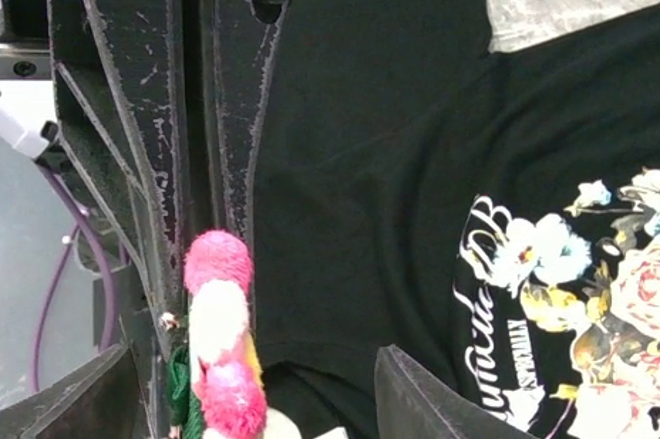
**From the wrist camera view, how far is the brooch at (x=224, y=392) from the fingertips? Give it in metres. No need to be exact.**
That's about 0.07m.

